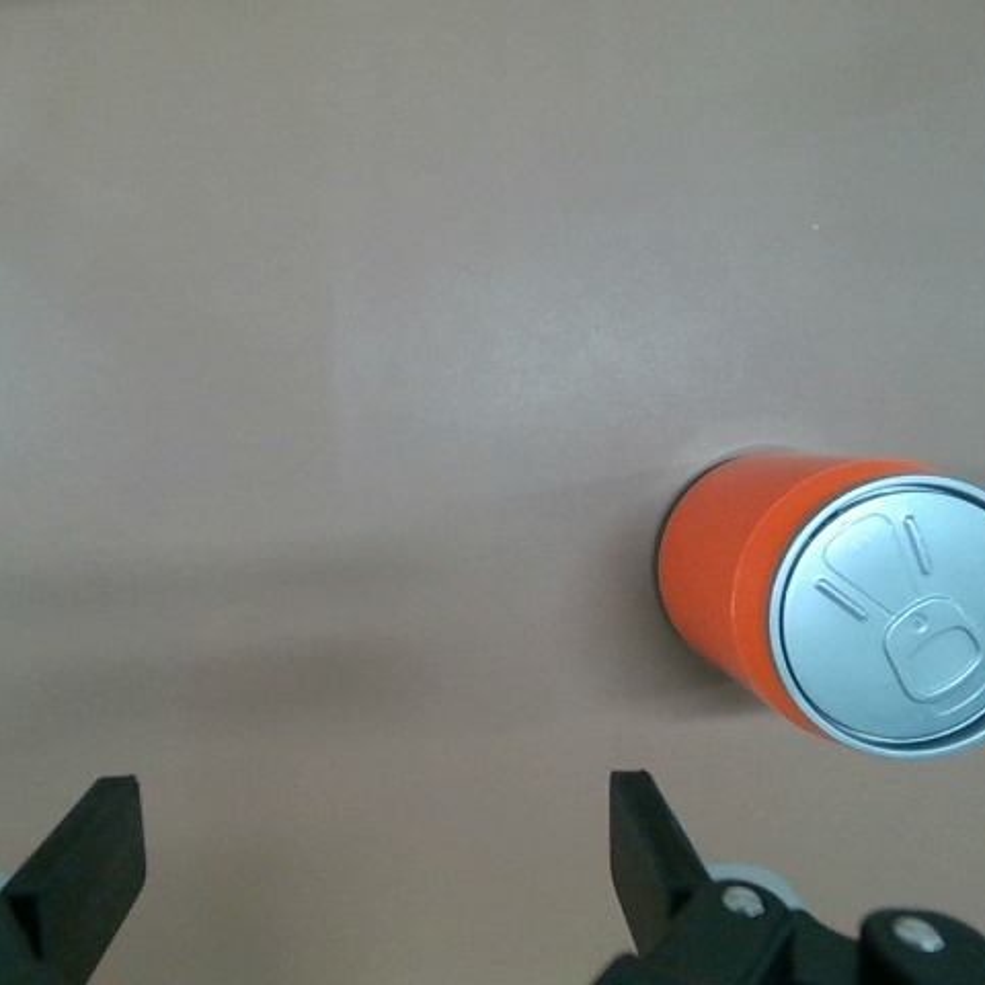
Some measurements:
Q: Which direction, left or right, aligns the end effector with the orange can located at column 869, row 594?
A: right
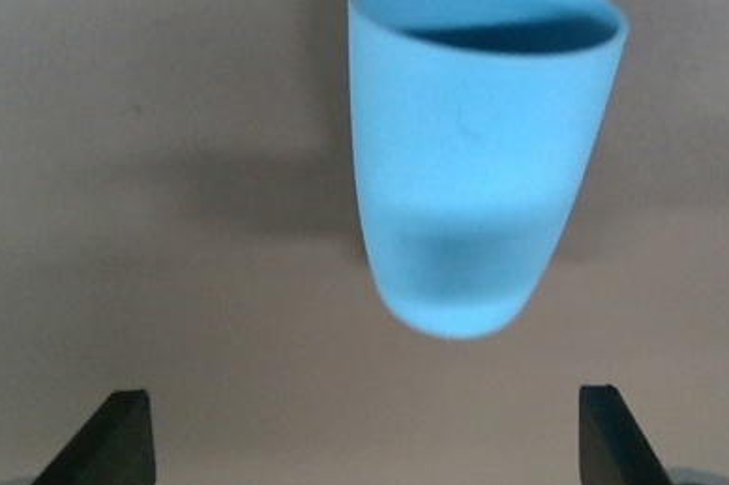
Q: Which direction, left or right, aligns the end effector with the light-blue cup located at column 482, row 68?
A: right
